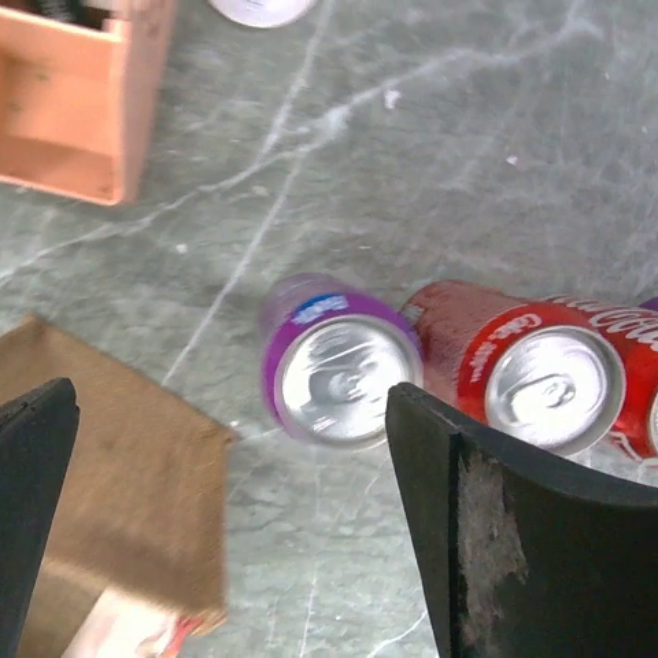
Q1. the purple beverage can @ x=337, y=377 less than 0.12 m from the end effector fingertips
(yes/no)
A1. Yes.

